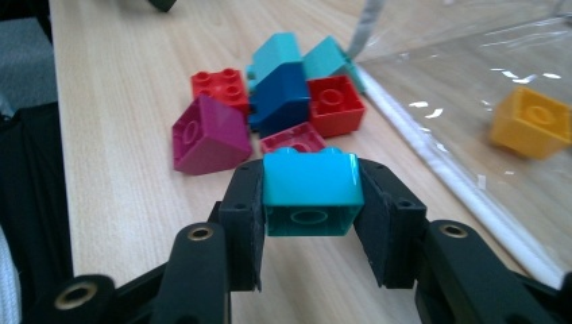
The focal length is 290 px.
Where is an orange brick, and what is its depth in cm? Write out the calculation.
Position in the image: (529, 123)
Opposite edges: (521, 155), (544, 96)
Size in pixels = sqrt((544 - 521)**2 + (155 - 96)**2) = 63 px
Physical size ~ 3.7 cm
Depth = focal length * physical size / size in pixels = 290 * 3.7 / 63 = 17.0 cm
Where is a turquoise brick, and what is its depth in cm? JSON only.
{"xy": [310, 193], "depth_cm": 9.4}
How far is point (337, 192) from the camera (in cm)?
9.4
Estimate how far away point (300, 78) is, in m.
0.168
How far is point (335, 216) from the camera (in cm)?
10.3
